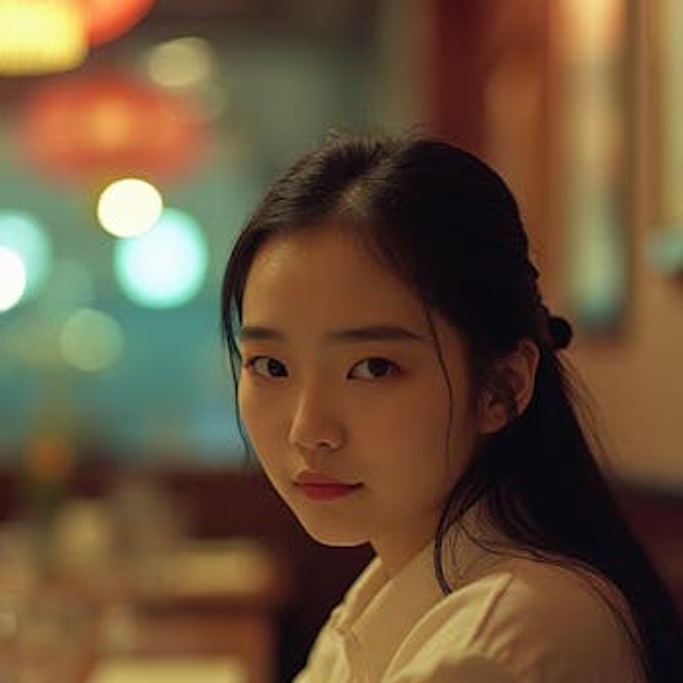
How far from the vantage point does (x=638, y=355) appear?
3.04 m

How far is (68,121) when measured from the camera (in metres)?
5.31

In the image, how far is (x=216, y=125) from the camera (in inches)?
238

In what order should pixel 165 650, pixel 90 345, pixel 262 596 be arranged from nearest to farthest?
pixel 165 650 → pixel 262 596 → pixel 90 345

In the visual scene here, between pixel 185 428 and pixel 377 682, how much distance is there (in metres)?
4.45

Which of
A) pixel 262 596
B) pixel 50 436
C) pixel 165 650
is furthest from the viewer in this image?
pixel 50 436

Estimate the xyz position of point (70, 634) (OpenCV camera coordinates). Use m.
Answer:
(-0.33, 0.35, 2.09)

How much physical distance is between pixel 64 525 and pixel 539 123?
1.46 m

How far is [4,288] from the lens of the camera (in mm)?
5681

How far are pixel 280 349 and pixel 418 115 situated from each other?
4245mm

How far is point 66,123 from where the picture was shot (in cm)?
531

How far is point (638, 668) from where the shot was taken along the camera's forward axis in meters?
1.12

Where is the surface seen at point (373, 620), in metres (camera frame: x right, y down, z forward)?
(0.02, 0.20, 1.24)

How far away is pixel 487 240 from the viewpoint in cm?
122

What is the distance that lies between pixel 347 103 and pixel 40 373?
1.51m

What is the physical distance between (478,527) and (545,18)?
120 inches

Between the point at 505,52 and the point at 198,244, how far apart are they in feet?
5.40

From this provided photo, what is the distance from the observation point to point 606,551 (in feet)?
3.99

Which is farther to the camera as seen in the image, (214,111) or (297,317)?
(214,111)

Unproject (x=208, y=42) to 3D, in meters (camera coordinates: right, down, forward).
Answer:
(-0.45, -1.01, 5.99)

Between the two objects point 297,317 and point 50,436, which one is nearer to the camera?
point 297,317

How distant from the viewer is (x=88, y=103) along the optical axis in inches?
208

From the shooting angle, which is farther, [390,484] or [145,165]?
[145,165]
